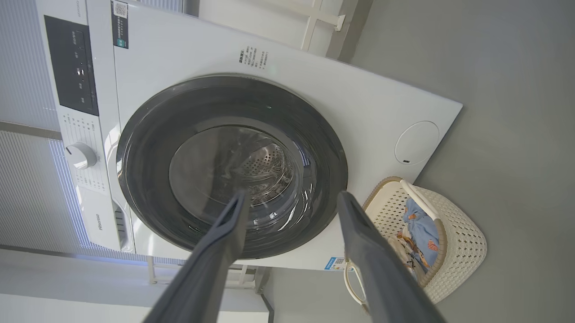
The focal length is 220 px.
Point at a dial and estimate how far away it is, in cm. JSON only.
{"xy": [81, 155], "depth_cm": 41.2}
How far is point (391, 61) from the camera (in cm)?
77.7
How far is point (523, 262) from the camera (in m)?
0.325
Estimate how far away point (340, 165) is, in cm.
44.6
